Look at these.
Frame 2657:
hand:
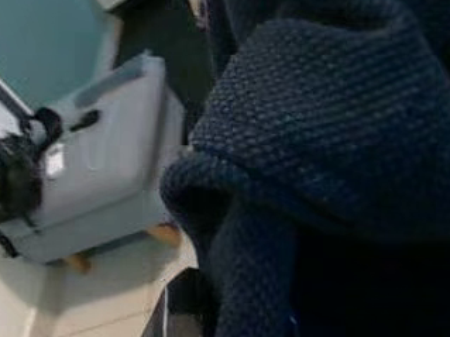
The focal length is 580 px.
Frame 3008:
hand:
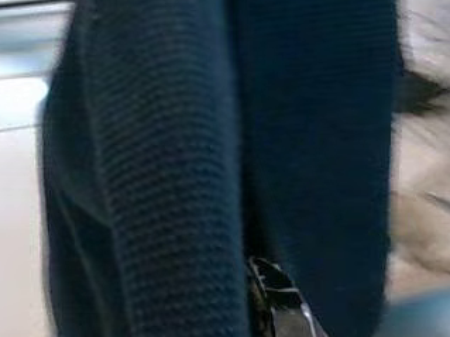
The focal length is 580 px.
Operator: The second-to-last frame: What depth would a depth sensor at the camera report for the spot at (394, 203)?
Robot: 6.9cm
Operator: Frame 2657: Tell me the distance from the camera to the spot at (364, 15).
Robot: 7.7cm
